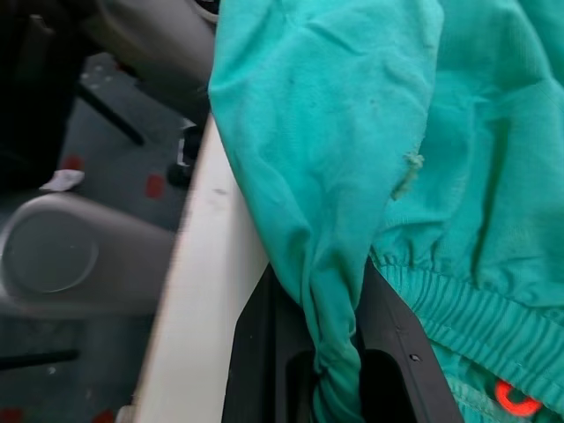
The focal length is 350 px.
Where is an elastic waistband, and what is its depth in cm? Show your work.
Pixel: (506, 337)
Opposite edges: (463, 354), (498, 294)
Size in pixels = √((498 − 463)² + (354 − 294)²) = 69 px
Actual size ≈ 1.9 cm
Depth = focal length × actual size ÷ size in pixels = 350 × 1.9 ÷ 69 = 9.6 cm
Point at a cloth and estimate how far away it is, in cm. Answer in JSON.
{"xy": [336, 94], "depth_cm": 8.4}
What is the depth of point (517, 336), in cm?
9.1
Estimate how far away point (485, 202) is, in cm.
10.3
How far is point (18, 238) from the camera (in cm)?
23.8
